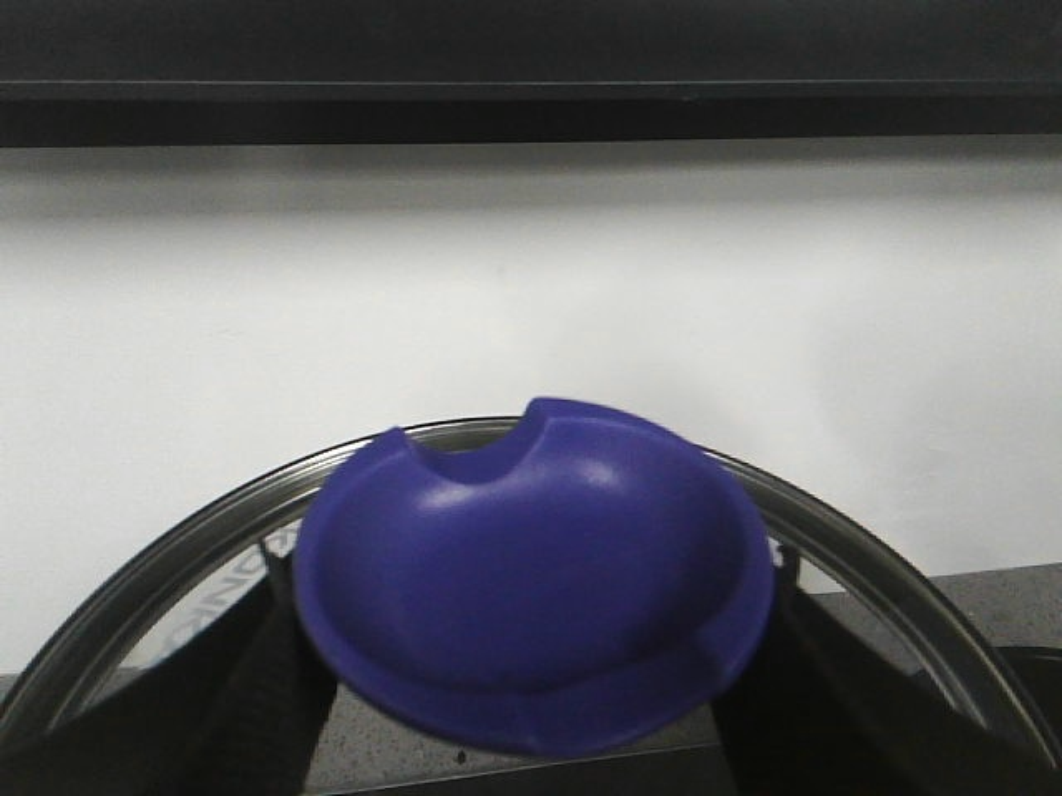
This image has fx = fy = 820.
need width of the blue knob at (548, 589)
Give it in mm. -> Around 56 mm
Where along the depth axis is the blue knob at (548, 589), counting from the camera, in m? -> Around 0.11 m
